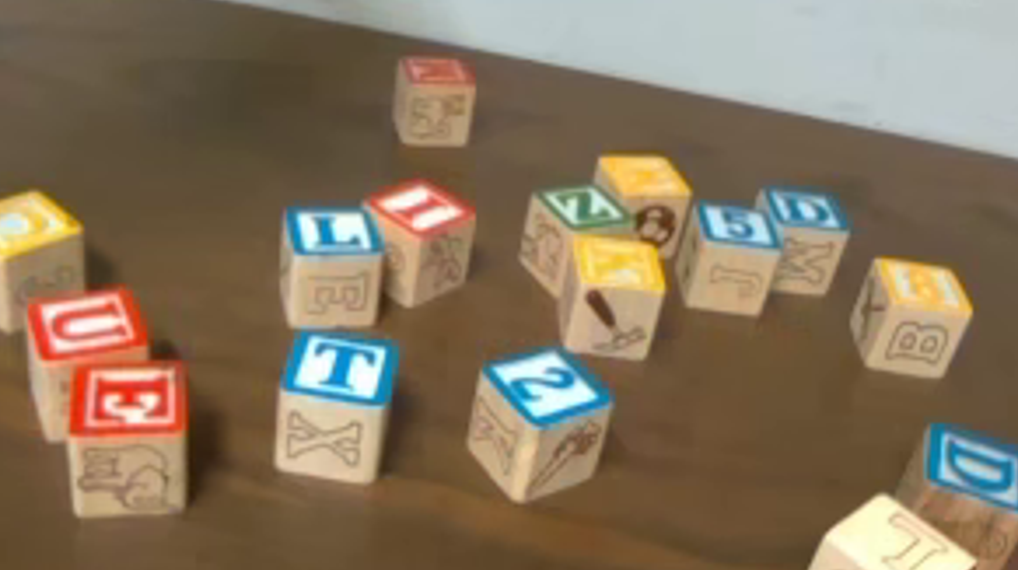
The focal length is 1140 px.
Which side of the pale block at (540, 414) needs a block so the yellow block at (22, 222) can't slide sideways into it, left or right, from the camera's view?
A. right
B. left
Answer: B
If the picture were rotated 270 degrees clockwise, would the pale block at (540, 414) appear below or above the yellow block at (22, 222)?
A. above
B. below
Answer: A
